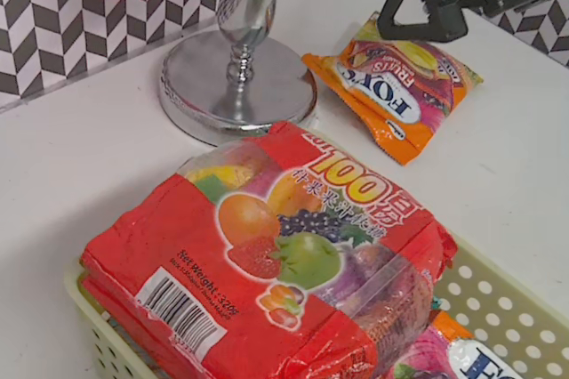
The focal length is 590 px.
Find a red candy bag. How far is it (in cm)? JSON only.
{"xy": [272, 268], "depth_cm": 31.3}
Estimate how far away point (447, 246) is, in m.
0.351
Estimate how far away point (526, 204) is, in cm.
52.9
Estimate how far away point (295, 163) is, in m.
0.353
